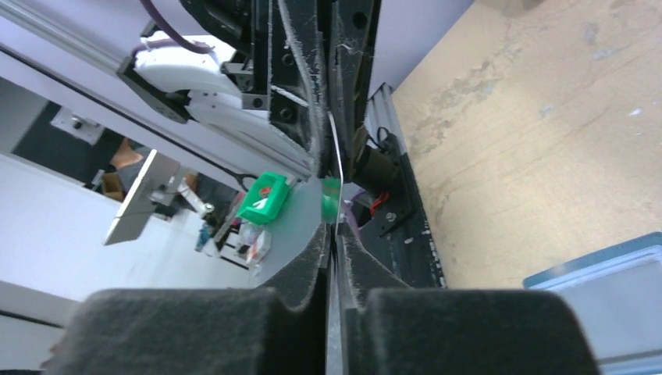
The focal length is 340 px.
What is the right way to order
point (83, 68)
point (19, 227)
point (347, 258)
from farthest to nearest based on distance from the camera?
point (19, 227) → point (83, 68) → point (347, 258)

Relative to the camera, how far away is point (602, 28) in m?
0.34

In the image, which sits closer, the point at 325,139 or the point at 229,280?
the point at 325,139

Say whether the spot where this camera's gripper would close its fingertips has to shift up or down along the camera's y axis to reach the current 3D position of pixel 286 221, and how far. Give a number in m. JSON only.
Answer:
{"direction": "down", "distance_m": 0.057}

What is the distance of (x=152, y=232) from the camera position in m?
2.51

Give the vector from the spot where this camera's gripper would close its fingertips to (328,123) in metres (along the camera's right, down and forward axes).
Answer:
(-0.002, -0.045, -0.006)

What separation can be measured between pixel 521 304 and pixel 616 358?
26.0cm

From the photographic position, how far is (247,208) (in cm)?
91.3

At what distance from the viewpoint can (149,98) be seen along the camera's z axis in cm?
46.1

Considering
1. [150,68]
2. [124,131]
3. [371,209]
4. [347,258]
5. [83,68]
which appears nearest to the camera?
[347,258]

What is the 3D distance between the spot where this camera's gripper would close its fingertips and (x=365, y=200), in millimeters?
418

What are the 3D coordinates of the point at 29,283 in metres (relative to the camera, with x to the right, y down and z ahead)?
(-1.867, 0.550, 2.030)

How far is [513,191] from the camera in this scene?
0.35 meters

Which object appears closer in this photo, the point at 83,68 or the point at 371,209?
the point at 371,209

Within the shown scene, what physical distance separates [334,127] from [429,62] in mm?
557

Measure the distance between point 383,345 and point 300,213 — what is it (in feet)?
2.57

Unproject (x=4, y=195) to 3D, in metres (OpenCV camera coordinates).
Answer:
(-2.095, 0.016, 2.109)

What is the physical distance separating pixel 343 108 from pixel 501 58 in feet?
1.34

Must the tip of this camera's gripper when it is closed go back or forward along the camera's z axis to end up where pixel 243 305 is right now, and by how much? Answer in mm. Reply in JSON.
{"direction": "back", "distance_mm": 117}

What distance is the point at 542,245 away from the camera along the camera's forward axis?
0.970 feet

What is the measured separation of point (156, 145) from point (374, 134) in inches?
26.21

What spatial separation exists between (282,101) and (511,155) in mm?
287

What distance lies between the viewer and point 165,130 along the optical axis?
0.93m

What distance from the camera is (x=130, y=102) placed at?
0.85 meters

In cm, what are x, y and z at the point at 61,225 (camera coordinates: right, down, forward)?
(-182.7, 21.3, 221.6)

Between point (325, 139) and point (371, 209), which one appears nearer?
point (325, 139)

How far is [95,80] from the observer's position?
31.29 inches
